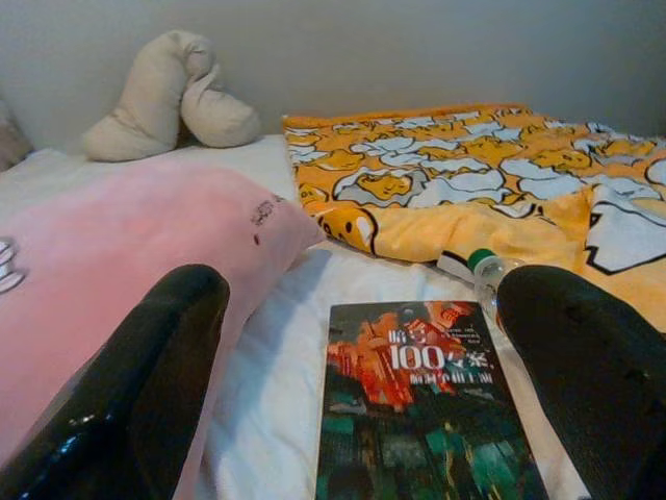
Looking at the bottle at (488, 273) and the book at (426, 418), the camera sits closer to the book.
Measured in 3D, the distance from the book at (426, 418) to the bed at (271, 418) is 113 millimetres.
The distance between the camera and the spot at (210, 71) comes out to 1141 millimetres.
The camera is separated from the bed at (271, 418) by 316 millimetres.
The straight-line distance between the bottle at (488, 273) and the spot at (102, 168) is 1002 millimetres.
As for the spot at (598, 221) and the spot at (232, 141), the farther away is the spot at (232, 141).
